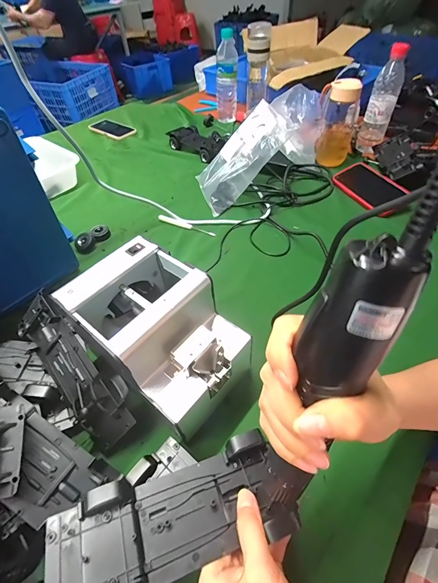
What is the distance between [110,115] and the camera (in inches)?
41.34

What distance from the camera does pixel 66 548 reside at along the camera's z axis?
218mm

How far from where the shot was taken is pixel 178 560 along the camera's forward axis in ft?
0.731

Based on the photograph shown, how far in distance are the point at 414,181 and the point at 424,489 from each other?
0.555m

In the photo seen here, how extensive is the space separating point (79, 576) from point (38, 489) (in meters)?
0.101

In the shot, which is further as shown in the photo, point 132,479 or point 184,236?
point 184,236

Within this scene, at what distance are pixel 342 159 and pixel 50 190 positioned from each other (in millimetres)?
718

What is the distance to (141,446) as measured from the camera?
0.335 metres

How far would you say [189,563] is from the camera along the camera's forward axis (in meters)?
0.222

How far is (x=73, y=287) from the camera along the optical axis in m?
0.309

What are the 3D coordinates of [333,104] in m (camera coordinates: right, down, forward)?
(0.271, -0.445, 0.689)

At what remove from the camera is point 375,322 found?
12.8 centimetres

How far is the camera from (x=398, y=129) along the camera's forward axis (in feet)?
2.707

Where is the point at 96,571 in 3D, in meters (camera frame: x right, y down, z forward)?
(-0.089, 0.204, 0.211)

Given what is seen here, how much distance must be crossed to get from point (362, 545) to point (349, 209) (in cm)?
53.9

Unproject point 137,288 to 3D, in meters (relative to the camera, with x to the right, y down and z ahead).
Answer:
(-0.104, -0.003, 0.373)

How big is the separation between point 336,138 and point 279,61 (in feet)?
2.339

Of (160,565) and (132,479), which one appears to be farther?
(132,479)

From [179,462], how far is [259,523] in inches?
4.22

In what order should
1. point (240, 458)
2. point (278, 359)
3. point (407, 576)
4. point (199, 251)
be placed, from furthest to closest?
point (199, 251) → point (407, 576) → point (240, 458) → point (278, 359)

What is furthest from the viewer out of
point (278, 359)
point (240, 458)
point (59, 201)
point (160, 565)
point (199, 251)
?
point (59, 201)

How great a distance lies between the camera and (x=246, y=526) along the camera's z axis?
0.228m
